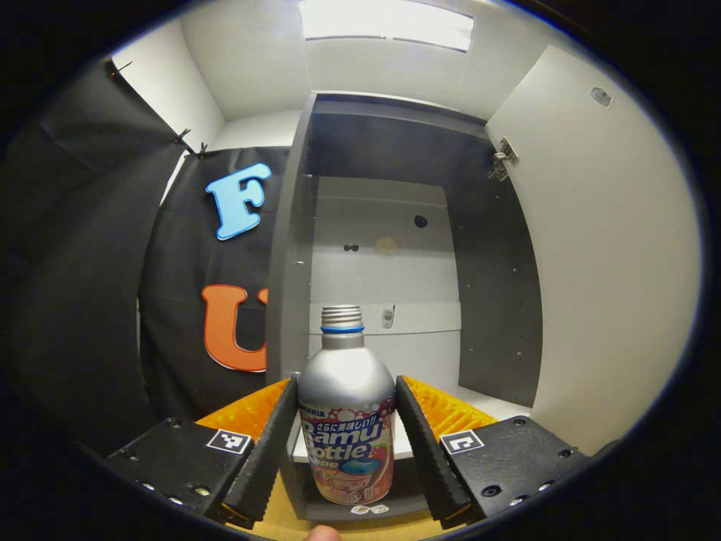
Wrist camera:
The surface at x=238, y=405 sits 9.2 centimeters from the camera.
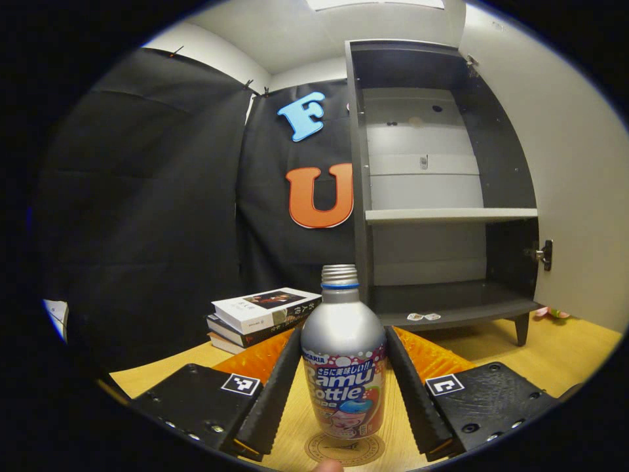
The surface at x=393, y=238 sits 53.4 centimeters from the camera.
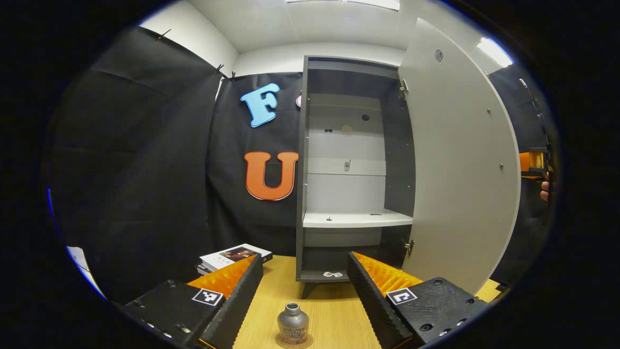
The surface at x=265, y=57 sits 142.0 centimeters from the camera.
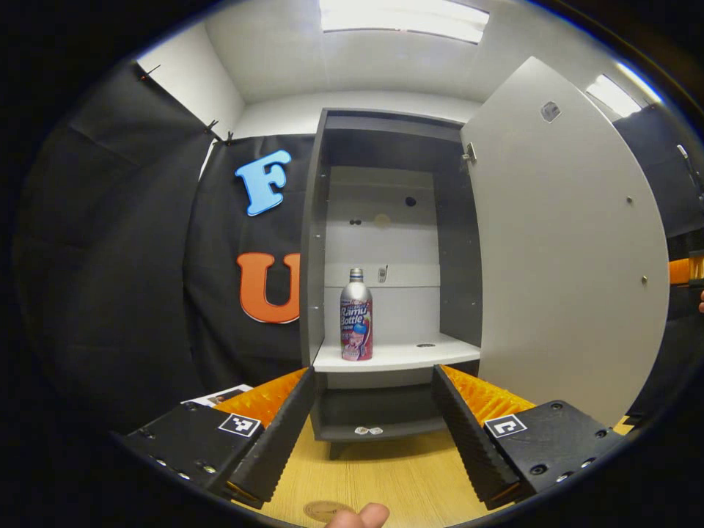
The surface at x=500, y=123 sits 29.9 centimeters from the camera.
